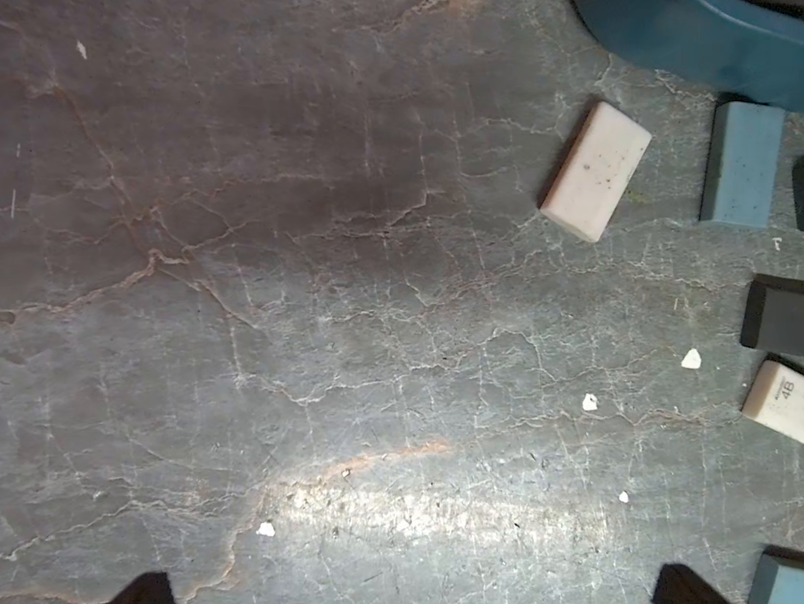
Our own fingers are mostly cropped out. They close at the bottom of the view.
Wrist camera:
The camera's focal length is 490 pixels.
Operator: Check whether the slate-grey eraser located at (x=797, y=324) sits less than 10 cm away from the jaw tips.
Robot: no
